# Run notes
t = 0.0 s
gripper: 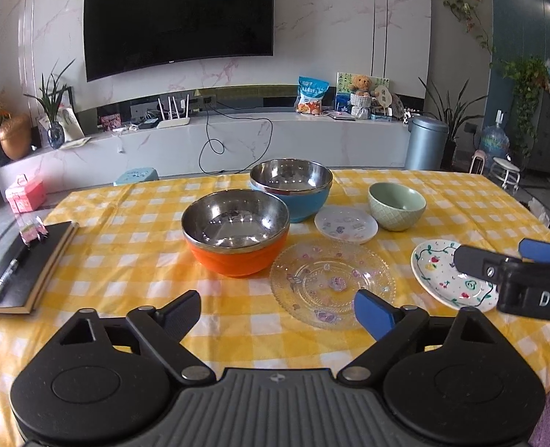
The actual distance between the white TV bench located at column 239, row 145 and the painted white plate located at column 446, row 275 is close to 140.8 cm.
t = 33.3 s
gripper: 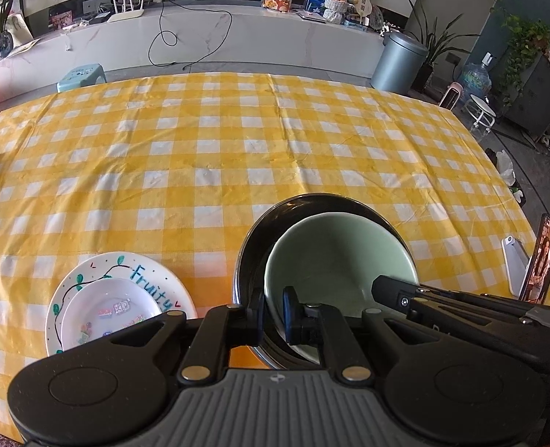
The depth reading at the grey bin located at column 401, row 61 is 124.1 cm.
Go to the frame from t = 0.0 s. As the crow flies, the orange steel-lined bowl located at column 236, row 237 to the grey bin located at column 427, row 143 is 156.6 cm.
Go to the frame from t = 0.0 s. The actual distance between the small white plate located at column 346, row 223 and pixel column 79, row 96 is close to 199.5 cm.
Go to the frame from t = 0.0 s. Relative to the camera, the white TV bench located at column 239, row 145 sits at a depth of 154.7 cm.
